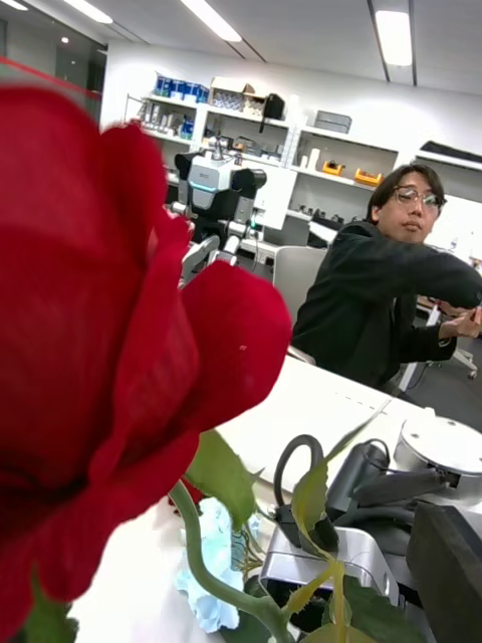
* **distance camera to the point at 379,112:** 15.7 ft
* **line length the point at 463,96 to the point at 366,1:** 6.3 ft
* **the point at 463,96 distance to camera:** 14.7 ft
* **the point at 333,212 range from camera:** 16.4 ft
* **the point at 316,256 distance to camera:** 5.3 ft
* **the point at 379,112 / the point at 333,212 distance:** 4.3 ft
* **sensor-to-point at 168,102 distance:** 18.0 ft
